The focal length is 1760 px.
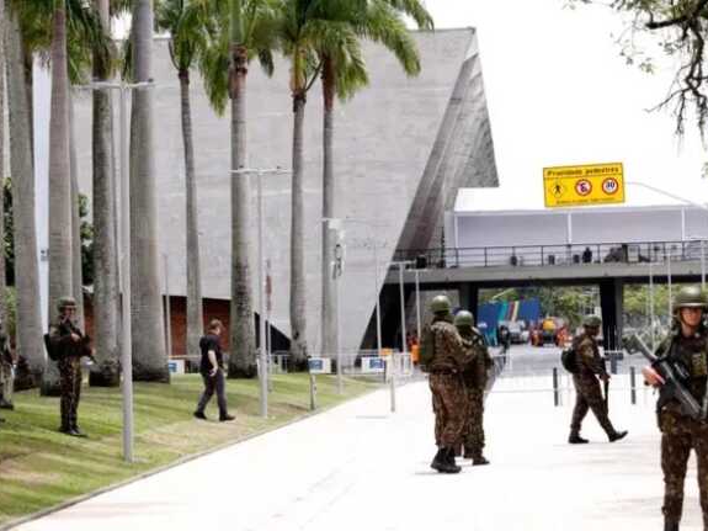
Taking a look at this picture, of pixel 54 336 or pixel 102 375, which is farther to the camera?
pixel 102 375

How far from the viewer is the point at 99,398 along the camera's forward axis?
32272mm

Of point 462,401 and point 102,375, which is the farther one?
point 102,375

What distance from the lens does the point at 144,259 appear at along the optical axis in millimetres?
38896

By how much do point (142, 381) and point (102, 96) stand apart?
6.52 metres

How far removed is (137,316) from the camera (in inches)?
1526

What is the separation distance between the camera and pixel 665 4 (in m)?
24.0

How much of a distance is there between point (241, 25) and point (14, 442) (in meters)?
27.3

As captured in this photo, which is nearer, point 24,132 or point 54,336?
point 54,336

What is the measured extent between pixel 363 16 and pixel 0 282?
3039 cm

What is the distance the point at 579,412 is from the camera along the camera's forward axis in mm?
25528

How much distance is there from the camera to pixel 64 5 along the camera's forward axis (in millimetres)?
31480

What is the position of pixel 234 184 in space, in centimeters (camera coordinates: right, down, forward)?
(-332, -226, 4882)

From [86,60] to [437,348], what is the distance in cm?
2711

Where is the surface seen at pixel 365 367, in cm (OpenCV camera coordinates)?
(42, 389, 6681)

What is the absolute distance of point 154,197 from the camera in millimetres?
38831

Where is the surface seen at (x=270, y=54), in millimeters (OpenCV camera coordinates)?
(-2738, -6886, 57439)

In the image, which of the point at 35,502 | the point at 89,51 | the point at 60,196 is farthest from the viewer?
the point at 89,51

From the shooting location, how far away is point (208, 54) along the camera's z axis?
54.7 metres

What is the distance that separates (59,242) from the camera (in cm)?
3328

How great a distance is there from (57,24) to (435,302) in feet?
51.1

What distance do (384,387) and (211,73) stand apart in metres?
13.8

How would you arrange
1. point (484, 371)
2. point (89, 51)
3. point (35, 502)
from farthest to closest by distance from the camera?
1. point (89, 51)
2. point (484, 371)
3. point (35, 502)
